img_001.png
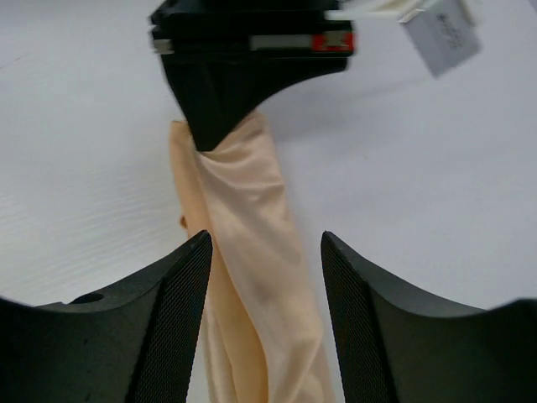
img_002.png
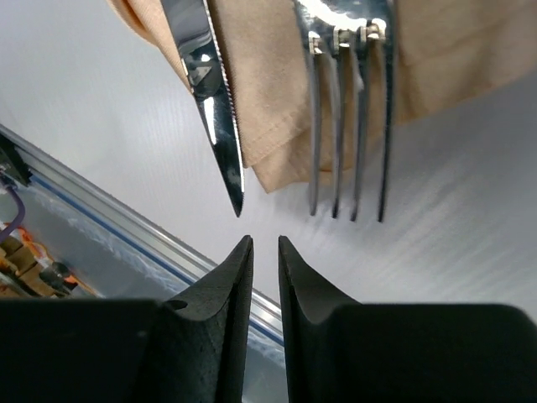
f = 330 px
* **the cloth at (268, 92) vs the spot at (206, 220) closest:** the cloth at (268, 92)
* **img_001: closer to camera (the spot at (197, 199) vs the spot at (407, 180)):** the spot at (197, 199)
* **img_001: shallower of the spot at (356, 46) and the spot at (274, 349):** the spot at (274, 349)
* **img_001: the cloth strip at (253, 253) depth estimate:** 24.9 centimetres
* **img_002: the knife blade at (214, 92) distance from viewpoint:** 9.9 centimetres
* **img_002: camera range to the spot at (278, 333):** 28.3 centimetres
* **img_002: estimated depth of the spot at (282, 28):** 8.1 centimetres
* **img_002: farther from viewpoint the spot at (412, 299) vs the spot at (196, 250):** the spot at (196, 250)
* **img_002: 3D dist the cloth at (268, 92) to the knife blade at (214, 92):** 1.7 centimetres
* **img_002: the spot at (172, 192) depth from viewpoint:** 21.0 centimetres
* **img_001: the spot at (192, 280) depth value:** 11.7 centimetres
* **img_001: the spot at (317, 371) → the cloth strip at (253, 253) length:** 10.3 centimetres
